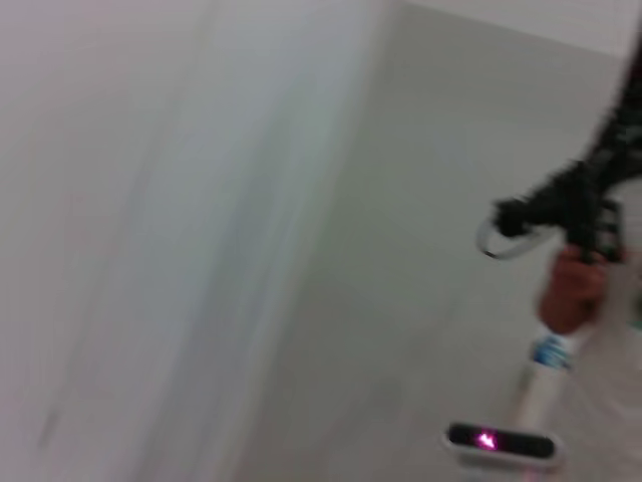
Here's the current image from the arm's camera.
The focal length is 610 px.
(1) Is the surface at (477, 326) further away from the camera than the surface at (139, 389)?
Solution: Yep
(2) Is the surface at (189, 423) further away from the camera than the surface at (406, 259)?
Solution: Nope
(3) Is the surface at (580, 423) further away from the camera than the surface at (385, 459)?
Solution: Nope
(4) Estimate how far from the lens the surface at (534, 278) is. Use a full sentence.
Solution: From the look of it, the surface at (534, 278) is 5.6 feet from the camera.
